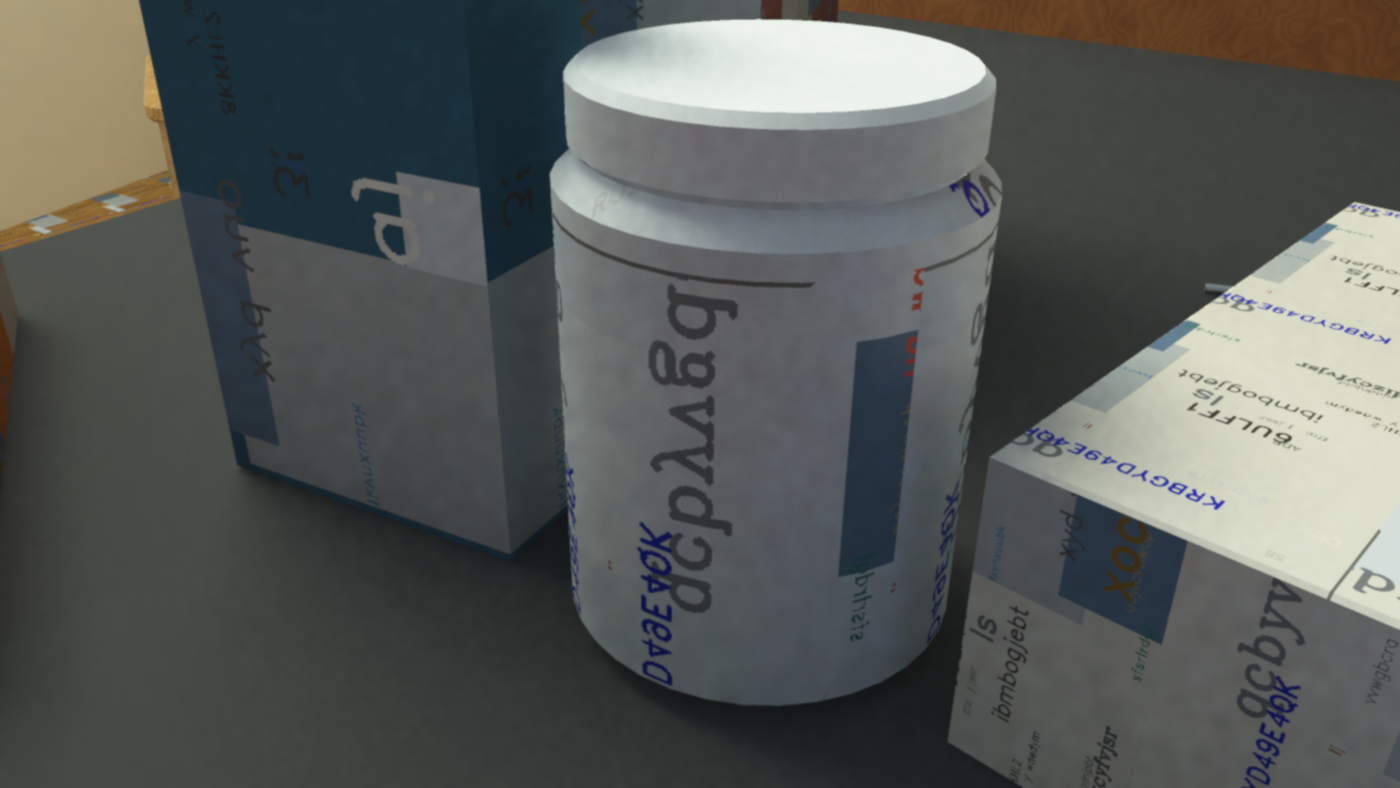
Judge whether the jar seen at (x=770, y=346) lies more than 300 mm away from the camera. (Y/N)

N

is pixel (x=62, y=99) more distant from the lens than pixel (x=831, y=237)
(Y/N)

Y

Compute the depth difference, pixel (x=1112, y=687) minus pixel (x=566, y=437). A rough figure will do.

-38 mm

